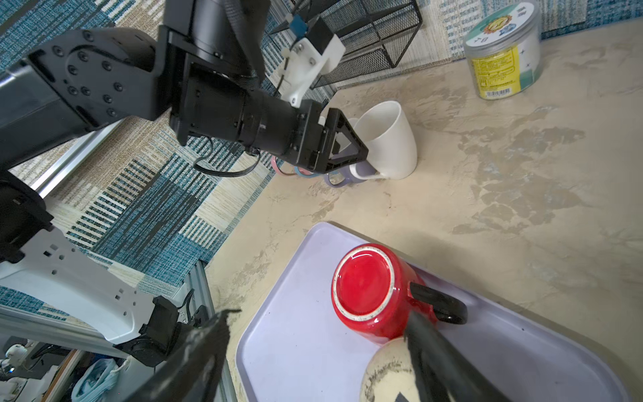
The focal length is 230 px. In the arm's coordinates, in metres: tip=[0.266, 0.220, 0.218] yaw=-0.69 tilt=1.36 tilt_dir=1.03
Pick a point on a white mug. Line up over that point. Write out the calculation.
White mug: pixel (396, 163)
Where the gripper would land: (449, 401)
Error right in the image ≈ 0.045 m (as if seen from straight overhead; perspective puts the point's pixel left of the landing spot)
Error up in the image ≈ 0.259 m
Image right, in the arm's axes = (cos(yaw), sin(yaw)) = (cos(-0.69), sin(-0.69)) = (0.771, -0.637)
Image up, in the arm's axes = (-sin(yaw), cos(yaw)) = (0.637, 0.771)
Move = error right × image right + error up × image up = 0.045 × (0.771, -0.637) + 0.259 × (0.637, 0.771) = (0.200, 0.171) m
Target = tip + move = (0.266, 0.220) + (0.200, 0.171) = (0.466, 0.391) m
Distance to move = √(0.200² + 0.171²) = 0.263 m
Lined up before moving (within 0.02 m)? 0.263 ≥ 0.02, so no
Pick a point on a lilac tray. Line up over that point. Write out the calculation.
Lilac tray: pixel (302, 357)
Where the gripper would land: (449, 401)
Error right in the image ≈ -0.172 m
Error up in the image ≈ 0.061 m
Image right, in the arm's axes = (cos(yaw), sin(yaw)) = (cos(-0.69), sin(-0.69)) = (0.771, -0.637)
Image up, in the arm's axes = (-sin(yaw), cos(yaw)) = (0.637, 0.771)
Move = error right × image right + error up × image up = -0.172 × (0.771, -0.637) + 0.061 × (0.637, 0.771) = (-0.094, 0.157) m
Target = tip + move = (0.266, 0.220) + (-0.094, 0.157) = (0.172, 0.377) m
Distance to move = √((-0.094)² + 0.157²) = 0.183 m
Lined up before moving (within 0.02 m)? 0.183 ≥ 0.02, so no
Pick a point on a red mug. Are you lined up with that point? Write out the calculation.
Red mug: pixel (378, 289)
Where the gripper would land: (449, 401)
Error right in the image ≈ -0.011 m
Error up in the image ≈ 0.067 m
Image right, in the arm's axes = (cos(yaw), sin(yaw)) = (cos(-0.69), sin(-0.69)) = (0.771, -0.637)
Image up, in the arm's axes = (-sin(yaw), cos(yaw)) = (0.637, 0.771)
Move = error right × image right + error up × image up = -0.011 × (0.771, -0.637) + 0.067 × (0.637, 0.771) = (0.034, 0.059) m
Target = tip + move = (0.266, 0.220) + (0.034, 0.059) = (0.300, 0.279) m
Distance to move = √(0.034² + 0.059²) = 0.068 m
Lined up (within 0.02 m)? 0.068 ≥ 0.02, so no
